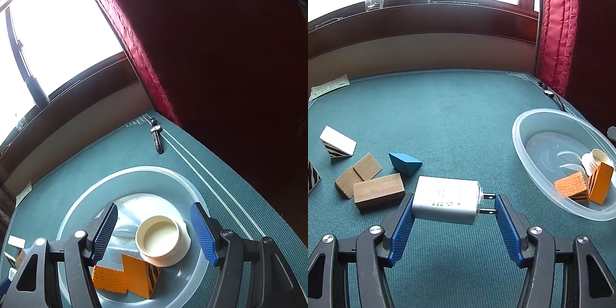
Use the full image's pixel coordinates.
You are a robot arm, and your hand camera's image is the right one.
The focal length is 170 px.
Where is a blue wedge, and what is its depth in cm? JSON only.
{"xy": [405, 163], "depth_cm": 18.5}
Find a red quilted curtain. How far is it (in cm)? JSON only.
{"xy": [559, 29], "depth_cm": 34.0}
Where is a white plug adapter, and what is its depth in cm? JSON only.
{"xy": [446, 204], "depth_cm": 10.4}
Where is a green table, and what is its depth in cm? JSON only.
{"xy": [454, 119], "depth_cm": 29.3}
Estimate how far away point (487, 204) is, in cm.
18.0
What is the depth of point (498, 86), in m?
0.42
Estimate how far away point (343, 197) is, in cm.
17.0
